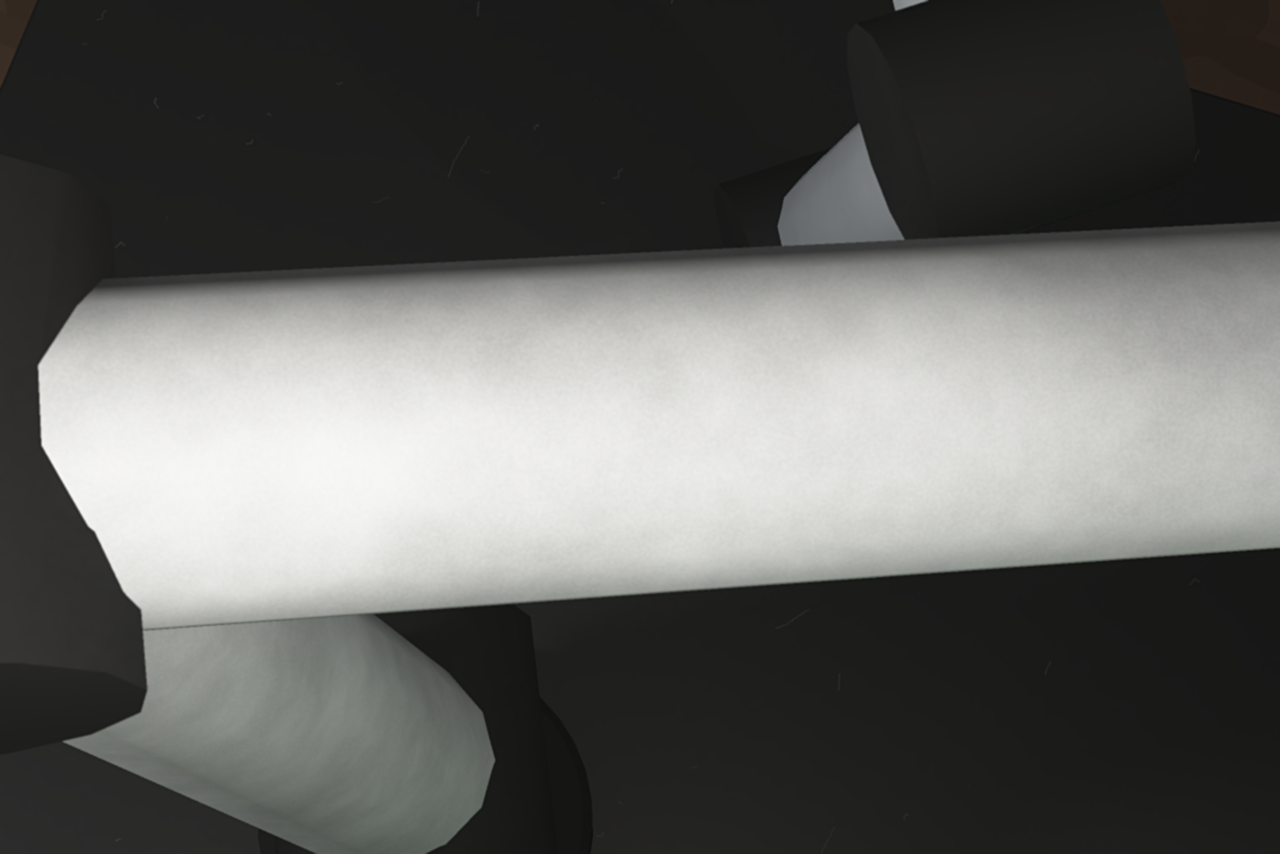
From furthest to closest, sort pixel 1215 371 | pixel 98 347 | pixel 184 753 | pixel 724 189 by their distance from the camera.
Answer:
pixel 724 189 > pixel 184 753 > pixel 1215 371 > pixel 98 347

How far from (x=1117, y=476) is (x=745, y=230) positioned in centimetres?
53.4

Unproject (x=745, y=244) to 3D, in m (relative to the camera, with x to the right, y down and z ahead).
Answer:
(0.044, -0.077, 1.239)

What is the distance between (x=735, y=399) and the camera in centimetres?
68.5

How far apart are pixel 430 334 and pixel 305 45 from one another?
74.4cm

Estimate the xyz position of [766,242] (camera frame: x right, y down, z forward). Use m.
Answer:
(0.053, -0.077, 1.229)

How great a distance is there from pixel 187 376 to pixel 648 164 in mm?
734

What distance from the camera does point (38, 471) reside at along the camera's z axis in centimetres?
64.9

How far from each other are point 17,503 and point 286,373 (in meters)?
0.07

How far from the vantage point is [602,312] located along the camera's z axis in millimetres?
689

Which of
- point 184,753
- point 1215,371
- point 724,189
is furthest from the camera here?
point 724,189

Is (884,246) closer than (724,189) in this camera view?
Yes

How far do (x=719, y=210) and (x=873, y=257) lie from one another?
56.5cm

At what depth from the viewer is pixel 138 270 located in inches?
53.69

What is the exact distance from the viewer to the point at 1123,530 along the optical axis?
72.1cm

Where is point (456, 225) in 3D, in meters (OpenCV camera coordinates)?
(-0.086, -0.094, 1.371)

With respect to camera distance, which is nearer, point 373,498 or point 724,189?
point 373,498

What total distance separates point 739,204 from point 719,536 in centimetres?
55.7

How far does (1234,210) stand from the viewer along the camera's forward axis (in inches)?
54.19

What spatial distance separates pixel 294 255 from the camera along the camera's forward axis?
1366 mm

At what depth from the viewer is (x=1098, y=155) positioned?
34.50 inches

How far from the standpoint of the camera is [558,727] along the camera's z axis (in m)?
1.27
